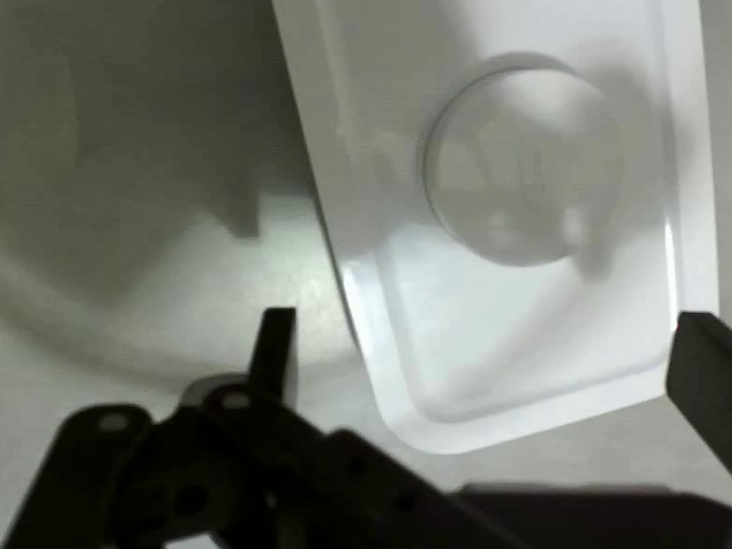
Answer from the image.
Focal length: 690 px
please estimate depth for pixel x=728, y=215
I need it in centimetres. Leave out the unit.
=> 23.3
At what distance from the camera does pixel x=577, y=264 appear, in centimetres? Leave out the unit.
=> 19.4
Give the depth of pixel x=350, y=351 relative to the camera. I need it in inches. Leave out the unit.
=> 9.0
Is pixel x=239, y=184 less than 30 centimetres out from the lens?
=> Yep.
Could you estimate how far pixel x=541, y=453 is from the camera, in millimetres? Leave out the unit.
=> 248
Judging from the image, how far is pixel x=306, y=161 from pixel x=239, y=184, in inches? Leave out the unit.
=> 0.9
